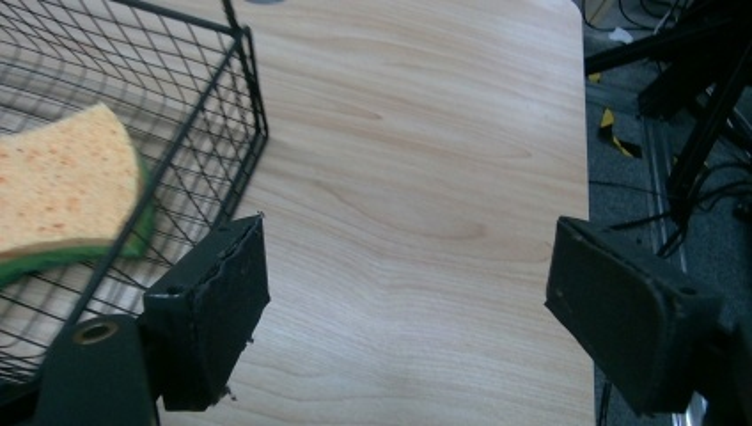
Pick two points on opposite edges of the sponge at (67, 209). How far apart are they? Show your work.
Real size ≈ 6.5 cm
Opposite edges: (43, 127), (83, 260)
Size in pixels = √((83 − 43)² + (260 − 127)²) = 139 px
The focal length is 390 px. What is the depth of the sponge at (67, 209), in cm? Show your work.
Depth = focal length × real size ÷ size in pixels = 390 × 6.5 ÷ 139 = 18.2 cm
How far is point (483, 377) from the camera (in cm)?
18.3
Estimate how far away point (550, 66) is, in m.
0.283
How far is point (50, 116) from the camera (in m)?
0.217
